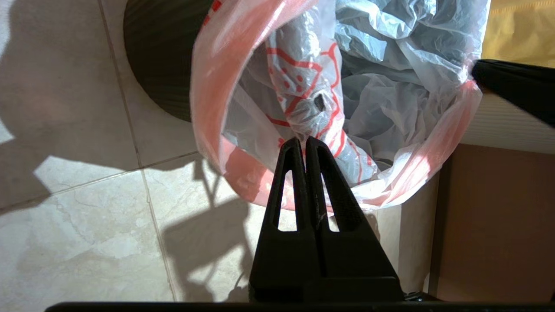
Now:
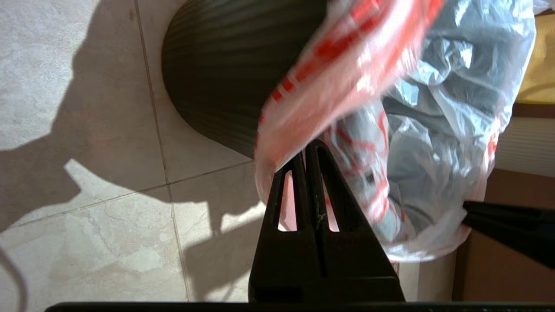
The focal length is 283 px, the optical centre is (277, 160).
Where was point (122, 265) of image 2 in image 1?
[97, 252]
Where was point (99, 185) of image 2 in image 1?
[66, 171]
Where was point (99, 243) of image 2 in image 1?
[71, 231]
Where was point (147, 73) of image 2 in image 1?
[110, 51]
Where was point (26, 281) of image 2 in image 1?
out of view
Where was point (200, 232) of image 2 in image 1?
[179, 216]
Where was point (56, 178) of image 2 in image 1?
[16, 164]
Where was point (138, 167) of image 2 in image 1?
[107, 151]
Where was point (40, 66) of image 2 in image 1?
out of view
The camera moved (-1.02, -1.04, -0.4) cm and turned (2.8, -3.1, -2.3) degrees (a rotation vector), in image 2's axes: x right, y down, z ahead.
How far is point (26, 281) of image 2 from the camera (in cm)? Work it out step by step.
In image 1: out of view, so can't triangulate
Estimated depth ≈ 27.9 cm
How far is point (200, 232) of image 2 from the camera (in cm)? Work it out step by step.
In image 1: (179, 216)
Lens distortion: small
With the camera's turn undone = (179, 216) rotated by (-2.8, 3.1, 2.3) degrees = (193, 226)
Shift in x = 193 − 200 = -7 px, too small to triangulate
Estimated depth ≈ 39.7 cm
